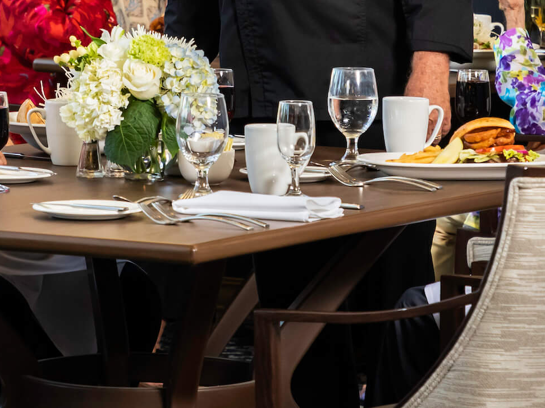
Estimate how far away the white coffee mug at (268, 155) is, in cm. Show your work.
Endpoints: (260, 123), (272, 195)
Physical span: about 10.9 cm
Span in the image = sqrt((272 - 260)^2 + (195 - 123)^2) = 73 px
Focal length: about 3060 px
Distance from the camera = focal length * physical span / span in the image = 3060 * 10.9 / 73 = 456.9 cm
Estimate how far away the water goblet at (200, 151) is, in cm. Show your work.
Endpoints: (199, 92), (205, 195)
Physical span: about 15.4 cm
Span in the image = sqrt((205 - 199)^2 + (195 - 92)^2) = 103 px
Distance from the camera = focal length * physical span / span in the image = 3060 * 15.4 / 103 = 457.5 cm
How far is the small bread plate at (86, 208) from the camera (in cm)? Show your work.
Endpoints: (33, 209), (141, 209)
Physical span: about 14.8 cm
Span in the image = 141 - 33 = 108 px
Distance from the camera = focal length * physical span / span in the image = 3060 * 14.8 / 108 = 419.3 cm
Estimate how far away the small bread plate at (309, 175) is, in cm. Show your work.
Endpoints: (232, 175), (330, 175)
Physical span: about 15.9 cm
Span in the image = 330 - 232 = 98 px
Distance from the camera = focal length * physical span / span in the image = 3060 * 15.9 / 98 = 496.5 cm
